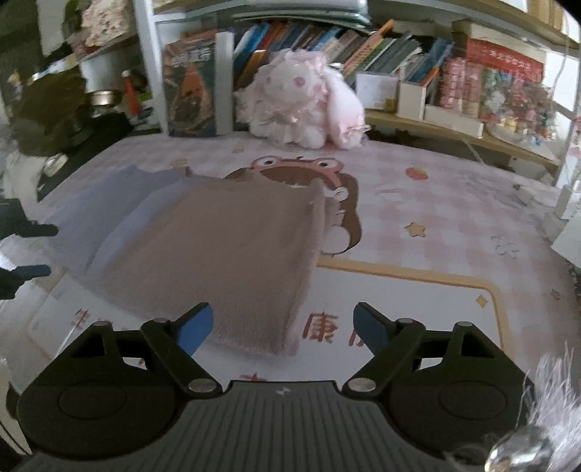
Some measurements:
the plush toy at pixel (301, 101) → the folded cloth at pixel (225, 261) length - 296 mm
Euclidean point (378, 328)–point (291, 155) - 381 mm
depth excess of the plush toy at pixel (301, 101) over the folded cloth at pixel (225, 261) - 141 mm
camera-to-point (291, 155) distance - 435 mm
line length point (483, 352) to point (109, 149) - 820 mm
